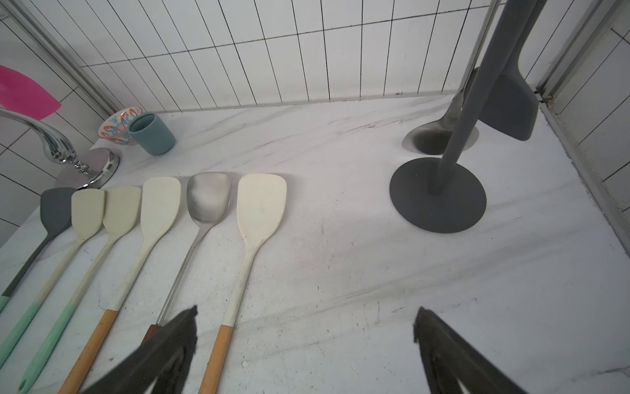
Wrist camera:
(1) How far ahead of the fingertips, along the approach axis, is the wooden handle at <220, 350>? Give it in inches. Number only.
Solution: 4.4
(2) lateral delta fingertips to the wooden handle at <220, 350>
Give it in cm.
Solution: left 11.4
